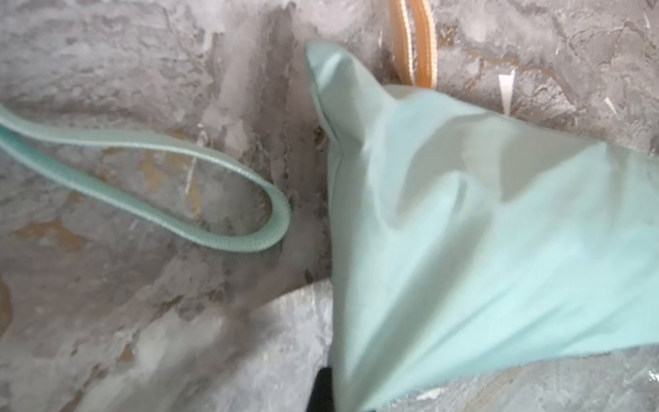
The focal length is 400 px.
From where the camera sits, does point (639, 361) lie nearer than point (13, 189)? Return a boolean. False
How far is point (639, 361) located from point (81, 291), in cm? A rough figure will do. 30
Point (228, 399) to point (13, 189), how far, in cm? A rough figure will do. 7
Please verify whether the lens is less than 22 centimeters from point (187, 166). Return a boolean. True
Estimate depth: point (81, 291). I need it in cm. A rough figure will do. 9
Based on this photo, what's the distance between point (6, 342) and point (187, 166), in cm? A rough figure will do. 5
